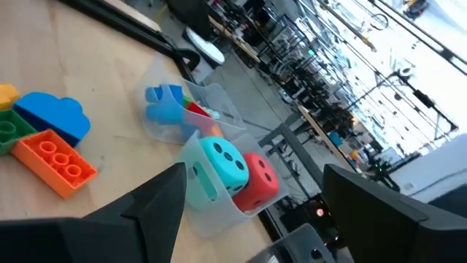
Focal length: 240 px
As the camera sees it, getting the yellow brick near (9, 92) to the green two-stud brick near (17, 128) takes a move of 9 mm to the right, 34 mm down and 2 mm back.
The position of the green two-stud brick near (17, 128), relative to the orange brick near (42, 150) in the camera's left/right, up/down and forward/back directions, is 24 mm to the left, 20 mm up and 0 mm forward.
